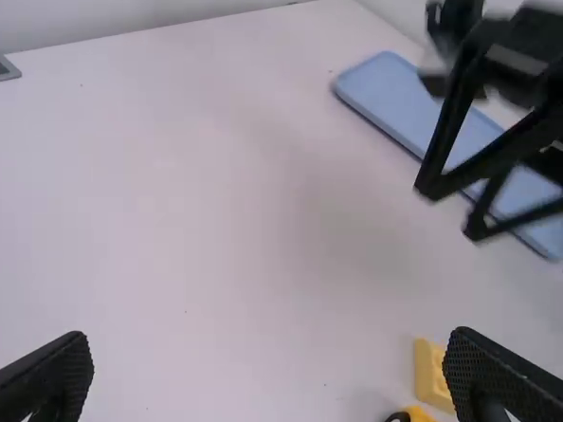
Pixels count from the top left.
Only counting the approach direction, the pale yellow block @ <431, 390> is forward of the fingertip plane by 10.8 cm.
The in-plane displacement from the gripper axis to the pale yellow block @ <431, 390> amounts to 11.5 cm right and 15.1 cm down.
